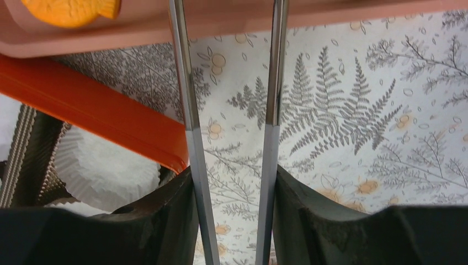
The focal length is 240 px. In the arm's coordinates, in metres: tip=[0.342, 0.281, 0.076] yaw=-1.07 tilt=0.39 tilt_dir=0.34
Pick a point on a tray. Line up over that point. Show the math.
Tray: at (31, 38)
Spot straight below the gripper: (230, 118)
Error right in the image ~ -0.121 m
Error up in the image ~ 0.072 m
Image right, in the arm's axes = (cos(yaw), sin(yaw)) = (cos(-1.07), sin(-1.07)) = (0.480, -0.877)
Image up, in the arm's axes = (-sin(yaw), cos(yaw)) = (0.877, 0.480)
Move = error right * image right + error up * image up = -0.121 * (0.480, -0.877) + 0.072 * (0.877, 0.480) = (0.005, 0.141) m
Target = tip + move = (0.342, 0.281) + (0.005, 0.141) = (0.347, 0.422) m
Length of the move = sqrt(0.005**2 + 0.141**2) = 0.141 m
Lined up to begin with (within 0.02 m)? 0.141 >= 0.02, so no
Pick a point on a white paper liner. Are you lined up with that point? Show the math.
White paper liner: at (109, 176)
Spot straight below the gripper: (230, 118)
Error right in the image ~ -0.116 m
Error up in the image ~ -0.052 m
Image right, in the arm's axes = (cos(yaw), sin(yaw)) = (cos(-1.07), sin(-1.07)) = (0.480, -0.877)
Image up, in the arm's axes = (-sin(yaw), cos(yaw)) = (0.877, 0.480)
Move = error right * image right + error up * image up = -0.116 * (0.480, -0.877) + (-0.052) * (0.877, 0.480) = (-0.101, 0.077) m
Target = tip + move = (0.342, 0.281) + (-0.101, 0.077) = (0.241, 0.358) m
Length of the move = sqrt((-0.101)**2 + 0.077**2) = 0.127 m
Lined up (within 0.02 m)? 0.127 >= 0.02, so no
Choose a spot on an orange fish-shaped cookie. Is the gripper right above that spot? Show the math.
Orange fish-shaped cookie: at (62, 13)
Spot straight below the gripper: (230, 118)
Error right in the image ~ -0.095 m
Error up in the image ~ 0.085 m
Image right, in the arm's axes = (cos(yaw), sin(yaw)) = (cos(-1.07), sin(-1.07)) = (0.480, -0.877)
Image up, in the arm's axes = (-sin(yaw), cos(yaw)) = (0.877, 0.480)
Move = error right * image right + error up * image up = -0.095 * (0.480, -0.877) + 0.085 * (0.877, 0.480) = (0.029, 0.124) m
Target = tip + move = (0.342, 0.281) + (0.029, 0.124) = (0.371, 0.405) m
Length of the move = sqrt(0.029**2 + 0.124**2) = 0.127 m
Lined up (within 0.02 m)? 0.127 >= 0.02, so no
